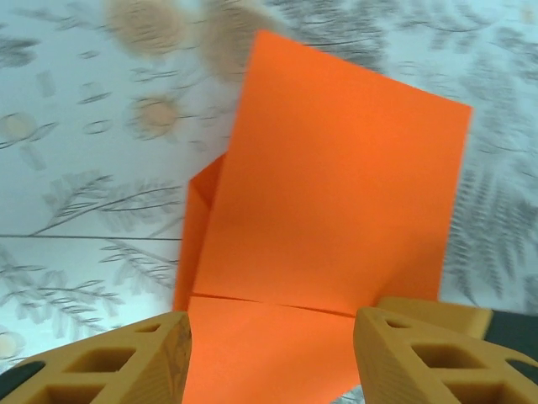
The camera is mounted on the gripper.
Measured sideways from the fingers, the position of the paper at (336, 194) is 2.5 centimeters to the right.
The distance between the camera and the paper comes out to 13.0 centimeters.
